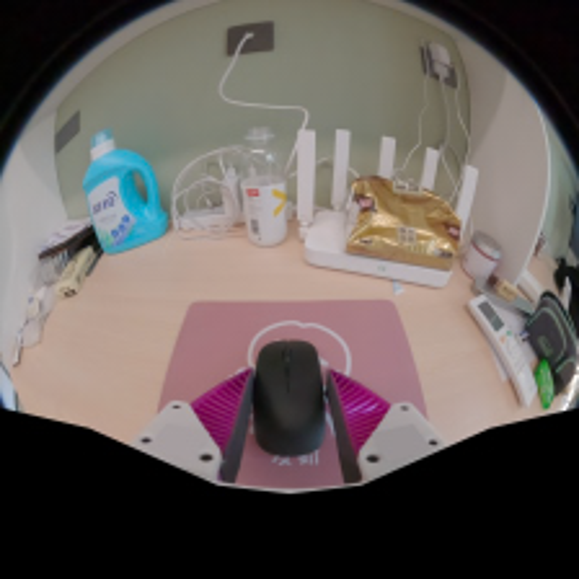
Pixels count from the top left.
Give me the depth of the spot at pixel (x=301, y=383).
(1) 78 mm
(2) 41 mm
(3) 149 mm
3

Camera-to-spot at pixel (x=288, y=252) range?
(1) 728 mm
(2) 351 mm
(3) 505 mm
2

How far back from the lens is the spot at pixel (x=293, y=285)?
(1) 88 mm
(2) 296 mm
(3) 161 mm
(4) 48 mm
2

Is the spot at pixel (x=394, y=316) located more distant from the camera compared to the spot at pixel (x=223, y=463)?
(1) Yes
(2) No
1

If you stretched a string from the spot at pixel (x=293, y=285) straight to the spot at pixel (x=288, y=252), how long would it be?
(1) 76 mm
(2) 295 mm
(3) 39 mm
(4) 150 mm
1

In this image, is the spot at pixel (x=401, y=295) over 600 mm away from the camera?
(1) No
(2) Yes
1

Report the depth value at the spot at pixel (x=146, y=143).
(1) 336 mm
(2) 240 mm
1

